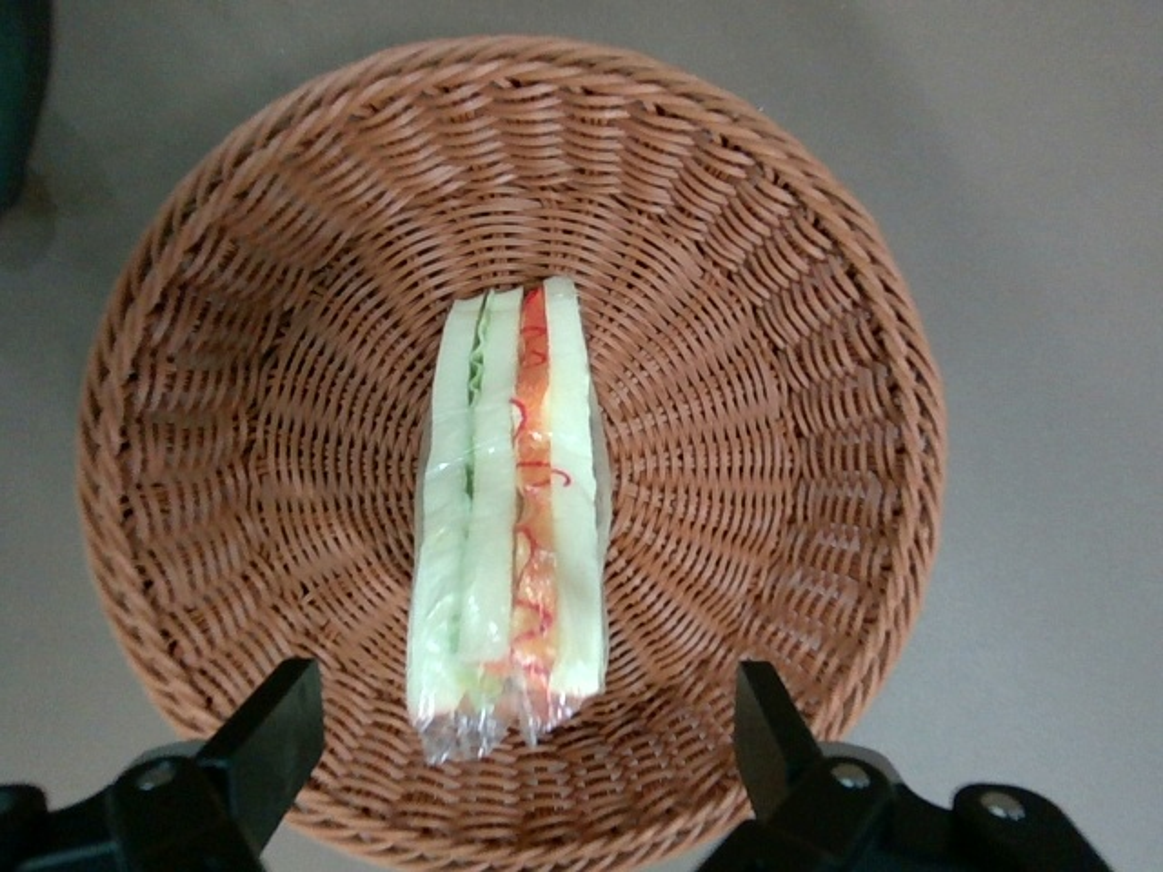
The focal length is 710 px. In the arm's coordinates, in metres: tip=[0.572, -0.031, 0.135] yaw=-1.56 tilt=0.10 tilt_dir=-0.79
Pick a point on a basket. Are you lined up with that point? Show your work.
Basket: at (433, 173)
Spot straight below the gripper: (534, 656)
Gap right in the picture ≈ -0.033 m
Gap up in the picture ≈ 0.142 m
Picture right, in the arm's axes = (cos(yaw), sin(yaw)) = (cos(-1.56), sin(-1.56)) = (0.011, -1.000)
Picture up, in the arm's axes = (-sin(yaw), cos(yaw)) = (1.000, 0.011)
Move = gap right · picture right + gap up · picture up = -0.033 · (0.011, -1.000) + 0.142 · (1.000, 0.011) = (0.142, 0.035) m
New position = tip + move = (0.572, -0.031) + (0.142, 0.035) = (0.714, 0.004) m
Length of the move = √(0.142² + 0.035²) = 0.146 m
Lined up (within 0.02 m)? 0.146 ≥ 0.02, so no
